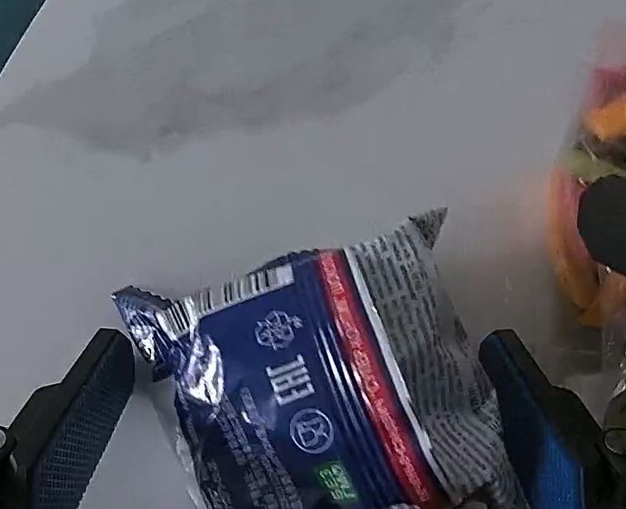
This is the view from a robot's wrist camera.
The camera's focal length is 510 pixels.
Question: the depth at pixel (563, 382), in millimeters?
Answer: ~123 mm

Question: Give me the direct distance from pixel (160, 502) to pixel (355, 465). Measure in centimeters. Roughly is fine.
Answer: ~6 cm

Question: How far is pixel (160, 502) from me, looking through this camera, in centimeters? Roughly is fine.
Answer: ~11 cm

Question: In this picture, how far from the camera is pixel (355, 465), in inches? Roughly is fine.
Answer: ~3 in

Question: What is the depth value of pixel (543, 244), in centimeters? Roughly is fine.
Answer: ~14 cm

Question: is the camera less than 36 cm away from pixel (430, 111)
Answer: yes

